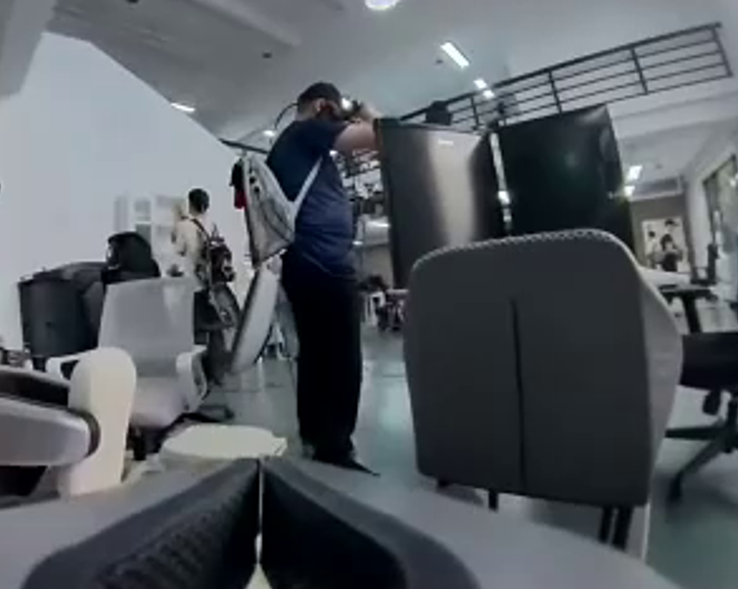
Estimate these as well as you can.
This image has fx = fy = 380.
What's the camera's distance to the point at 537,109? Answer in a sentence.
As far as I can tell, the point at 537,109 is 529 cm from the camera.

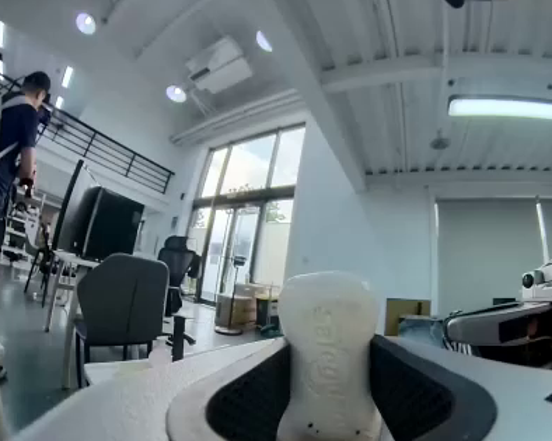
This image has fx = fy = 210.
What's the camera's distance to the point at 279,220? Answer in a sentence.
As far as I can tell, the point at 279,220 is 424 cm from the camera.

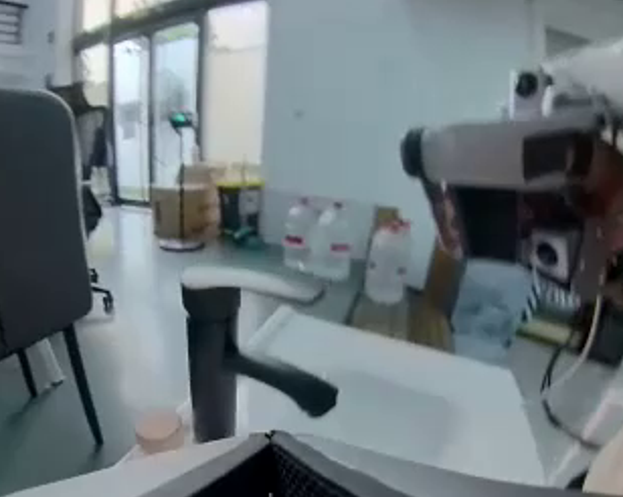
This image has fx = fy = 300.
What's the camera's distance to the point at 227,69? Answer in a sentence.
As far as I can tell, the point at 227,69 is 305 cm from the camera.

